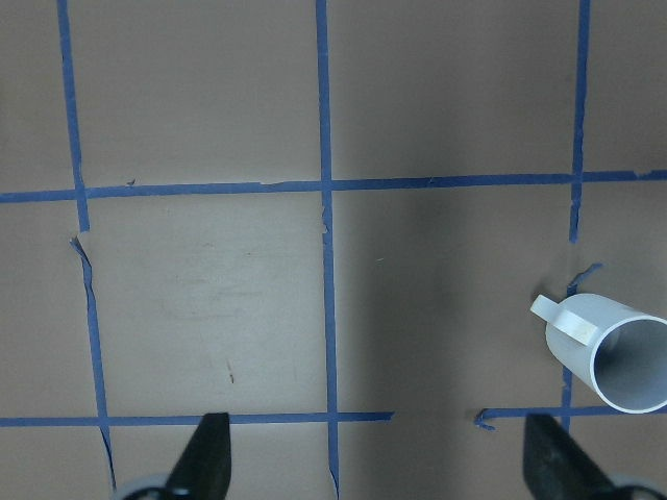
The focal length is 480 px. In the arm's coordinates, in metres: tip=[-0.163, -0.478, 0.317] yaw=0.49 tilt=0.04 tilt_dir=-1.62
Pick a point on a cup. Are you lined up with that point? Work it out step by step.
Cup: at (633, 349)
Spot straight below the gripper: (355, 265)
Error right in the picture ~ 0.261 m
Error up in the picture ~ -0.078 m
Picture right, in the arm's axes = (cos(yaw), sin(yaw)) = (cos(0.49), sin(0.49)) = (0.882, 0.471)
Picture up, in the arm's axes = (-sin(yaw), cos(yaw)) = (-0.471, 0.882)
Move = error right * picture right + error up * picture up = 0.261 * (0.882, 0.471) + (-0.078) * (-0.471, 0.882) = (0.267, 0.054) m
Target = tip + move = (-0.163, -0.478) + (0.267, 0.054) = (0.104, -0.424) m
Distance to move = sqrt(0.267**2 + 0.054**2) = 0.272 m
Lined up (within 0.02 m)? 0.272 >= 0.02, so no
